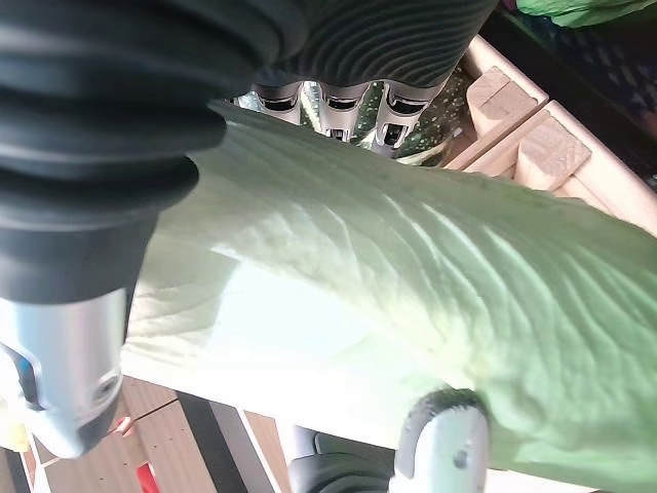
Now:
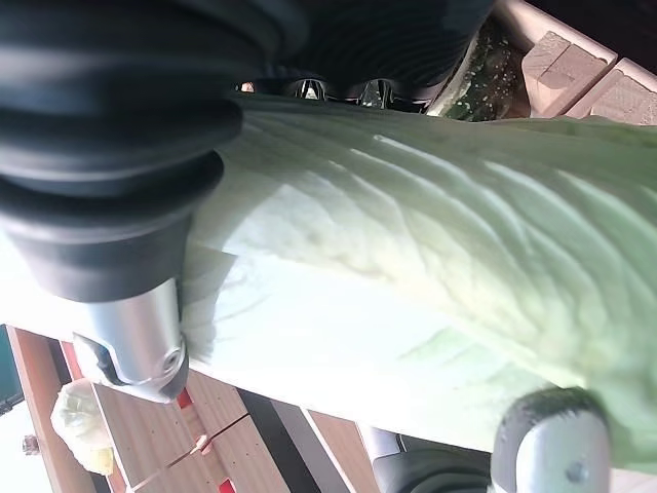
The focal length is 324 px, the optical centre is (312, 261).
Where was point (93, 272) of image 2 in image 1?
moved
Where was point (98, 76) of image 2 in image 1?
on the gripper
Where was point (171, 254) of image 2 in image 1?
on the gripper
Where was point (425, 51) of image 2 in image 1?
on the gripper
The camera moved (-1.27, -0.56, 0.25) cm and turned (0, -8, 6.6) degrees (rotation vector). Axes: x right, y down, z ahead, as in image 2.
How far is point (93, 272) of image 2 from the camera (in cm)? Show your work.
Same point in image 1: it moved, so can't triangulate
Depth: about 6.5 cm
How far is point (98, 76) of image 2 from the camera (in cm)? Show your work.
Same point in image 1: it moves with the camera, so can't triangulate
Depth: about 4.6 cm
